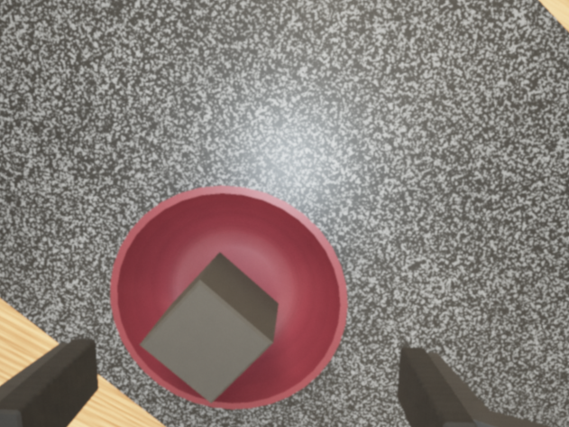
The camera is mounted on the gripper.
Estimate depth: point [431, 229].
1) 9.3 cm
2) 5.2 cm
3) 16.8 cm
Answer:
3
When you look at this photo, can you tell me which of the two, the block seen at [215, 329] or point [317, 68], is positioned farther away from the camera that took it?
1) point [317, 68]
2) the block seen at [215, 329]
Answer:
1
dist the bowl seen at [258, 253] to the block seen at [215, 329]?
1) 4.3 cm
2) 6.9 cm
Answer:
1
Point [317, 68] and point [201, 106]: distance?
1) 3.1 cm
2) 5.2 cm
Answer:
2
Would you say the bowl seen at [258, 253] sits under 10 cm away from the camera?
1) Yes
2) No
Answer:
2
